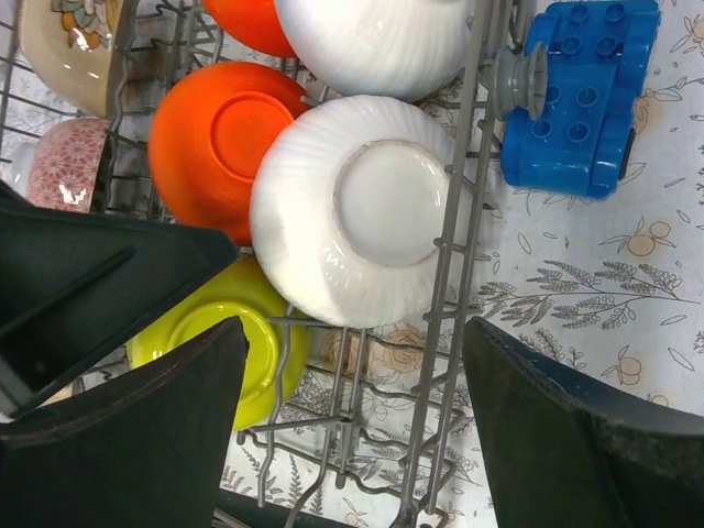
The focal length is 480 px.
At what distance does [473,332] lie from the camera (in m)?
0.14

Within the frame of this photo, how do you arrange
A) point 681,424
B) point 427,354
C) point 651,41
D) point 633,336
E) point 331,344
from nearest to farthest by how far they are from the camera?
1. point 681,424
2. point 427,354
3. point 651,41
4. point 633,336
5. point 331,344

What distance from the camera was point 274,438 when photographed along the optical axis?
33.2 centimetres

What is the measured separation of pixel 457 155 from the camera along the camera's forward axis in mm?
183

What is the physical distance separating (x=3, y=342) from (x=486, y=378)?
0.469ft

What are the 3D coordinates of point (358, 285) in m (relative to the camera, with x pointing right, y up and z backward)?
(0.003, -0.009, -0.205)

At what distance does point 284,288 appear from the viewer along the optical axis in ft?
0.74

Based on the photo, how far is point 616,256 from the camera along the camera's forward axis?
237mm

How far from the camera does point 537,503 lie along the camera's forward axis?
8.9 centimetres

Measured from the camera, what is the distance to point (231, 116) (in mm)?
245

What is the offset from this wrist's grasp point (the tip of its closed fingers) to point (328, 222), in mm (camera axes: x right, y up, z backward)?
(-10, 37, -46)

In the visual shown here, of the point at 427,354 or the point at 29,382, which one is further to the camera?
the point at 427,354

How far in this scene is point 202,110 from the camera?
24.8 centimetres

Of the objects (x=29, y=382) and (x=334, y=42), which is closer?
(x=29, y=382)

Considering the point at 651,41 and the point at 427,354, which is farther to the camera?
the point at 651,41

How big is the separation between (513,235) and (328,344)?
136 mm

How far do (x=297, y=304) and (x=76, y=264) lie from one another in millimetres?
99

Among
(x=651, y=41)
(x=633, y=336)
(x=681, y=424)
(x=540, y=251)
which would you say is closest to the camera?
(x=681, y=424)

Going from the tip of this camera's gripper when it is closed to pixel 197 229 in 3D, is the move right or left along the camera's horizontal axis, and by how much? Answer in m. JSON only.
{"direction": "left", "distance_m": 0.055}

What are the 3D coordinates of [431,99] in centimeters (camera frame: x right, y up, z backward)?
(4.8, 9.8, -28.5)

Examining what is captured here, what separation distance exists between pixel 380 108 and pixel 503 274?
0.380 ft

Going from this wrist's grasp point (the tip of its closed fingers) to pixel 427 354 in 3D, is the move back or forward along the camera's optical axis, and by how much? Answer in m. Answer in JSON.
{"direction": "forward", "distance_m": 0.033}

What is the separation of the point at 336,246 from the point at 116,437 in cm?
13.4

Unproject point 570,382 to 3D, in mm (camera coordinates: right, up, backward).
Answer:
(42, -23, -91)

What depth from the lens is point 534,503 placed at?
9.0 centimetres

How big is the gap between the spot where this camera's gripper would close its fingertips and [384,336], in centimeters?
15.0

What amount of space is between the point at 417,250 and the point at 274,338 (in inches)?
3.98
